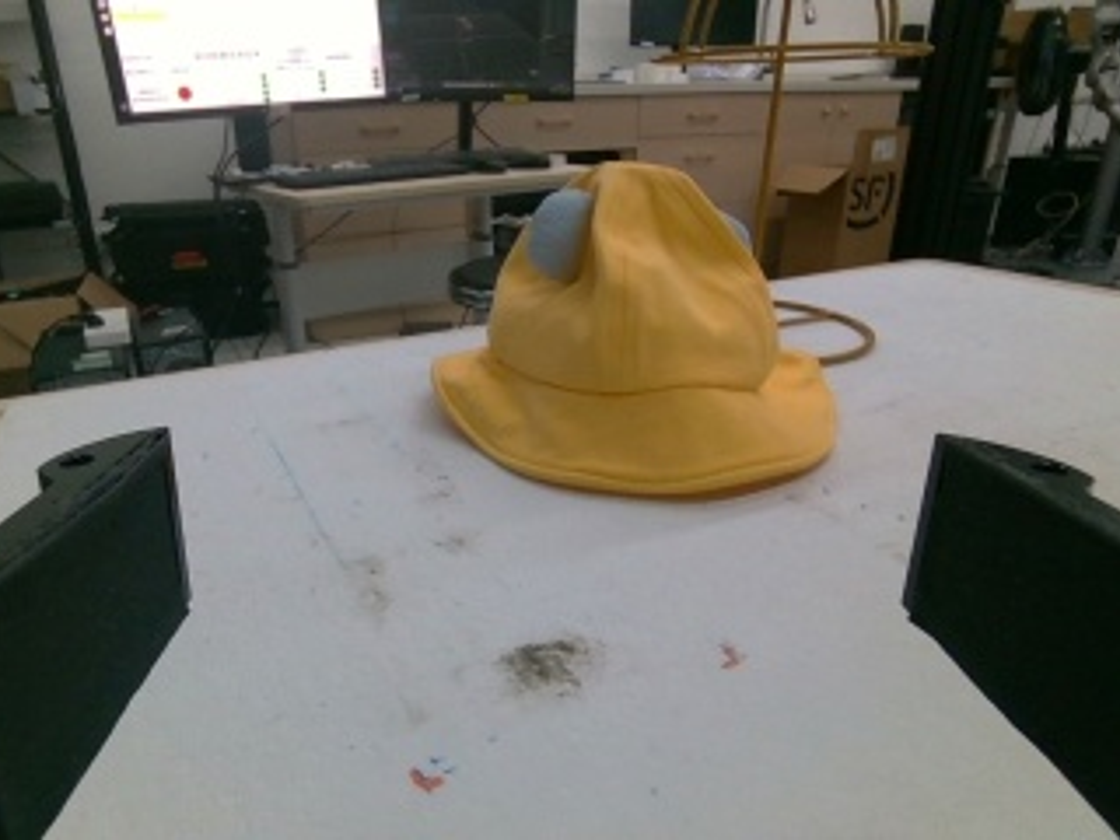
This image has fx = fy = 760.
the yellow hat at pixel column 635, row 393, width
Report lengths in centimetres. Digits only.

14.8

